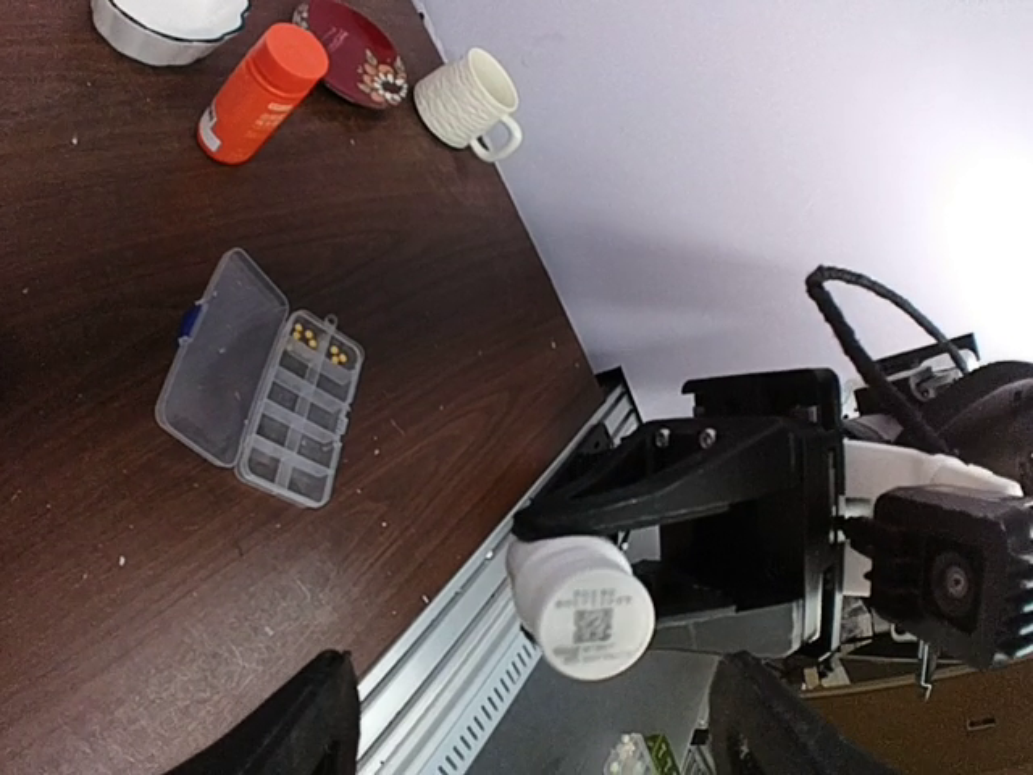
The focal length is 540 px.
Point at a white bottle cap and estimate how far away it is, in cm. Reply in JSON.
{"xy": [578, 598], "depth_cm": 10.4}
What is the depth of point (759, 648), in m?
0.140
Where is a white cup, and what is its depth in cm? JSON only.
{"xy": [468, 96], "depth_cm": 52.7}
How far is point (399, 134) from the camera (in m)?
0.521
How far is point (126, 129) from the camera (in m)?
0.272
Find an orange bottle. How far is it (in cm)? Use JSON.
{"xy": [288, 60], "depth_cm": 27.6}
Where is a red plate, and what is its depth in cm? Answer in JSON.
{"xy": [367, 71], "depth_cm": 48.8}
